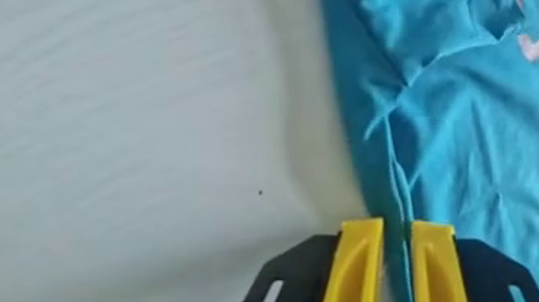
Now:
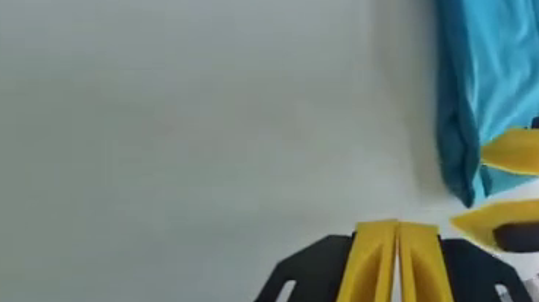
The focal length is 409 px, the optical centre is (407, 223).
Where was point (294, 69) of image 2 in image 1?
[267, 241]
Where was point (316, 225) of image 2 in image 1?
out of view
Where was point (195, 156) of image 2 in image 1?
out of view
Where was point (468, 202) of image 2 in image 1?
hidden
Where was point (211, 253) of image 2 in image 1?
out of view
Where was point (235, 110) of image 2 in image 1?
out of view
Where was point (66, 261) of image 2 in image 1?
out of view
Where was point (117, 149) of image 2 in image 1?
out of view
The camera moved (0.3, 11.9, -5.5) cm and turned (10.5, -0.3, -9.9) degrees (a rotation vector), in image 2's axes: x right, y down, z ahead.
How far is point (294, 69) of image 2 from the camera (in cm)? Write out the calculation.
In image 1: (267, 241)
Lens distortion: too large to triangulate
Depth by eye ≈ 22.4 cm
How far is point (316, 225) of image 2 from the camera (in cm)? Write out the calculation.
In image 1: out of view, so can't triangulate
Depth by eye ≈ 24.8 cm
